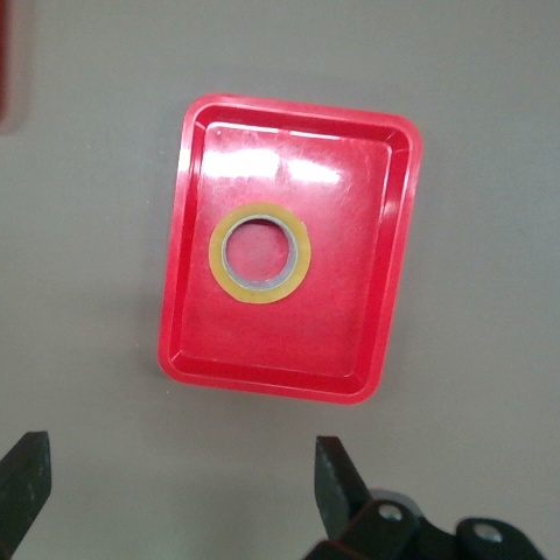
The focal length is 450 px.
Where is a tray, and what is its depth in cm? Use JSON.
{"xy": [319, 344], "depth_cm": 55.3}
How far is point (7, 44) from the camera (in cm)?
51.7
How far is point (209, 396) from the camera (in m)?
0.569
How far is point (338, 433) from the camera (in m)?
0.569
